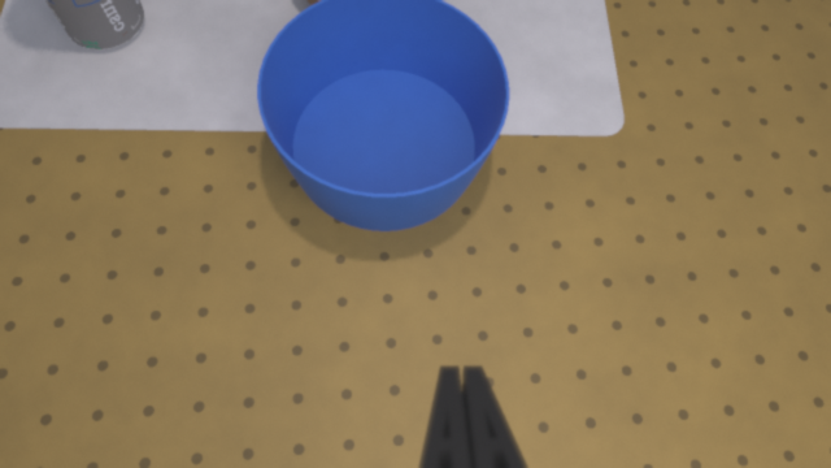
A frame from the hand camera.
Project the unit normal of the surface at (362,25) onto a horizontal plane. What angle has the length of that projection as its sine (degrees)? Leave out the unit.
82
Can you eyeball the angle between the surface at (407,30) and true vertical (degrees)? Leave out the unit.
9
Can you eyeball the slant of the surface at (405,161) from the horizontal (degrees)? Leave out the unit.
0
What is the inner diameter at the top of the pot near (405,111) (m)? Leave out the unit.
0.137
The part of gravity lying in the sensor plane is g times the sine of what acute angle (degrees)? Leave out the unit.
23
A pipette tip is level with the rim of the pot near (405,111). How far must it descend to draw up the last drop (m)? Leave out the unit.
0.064
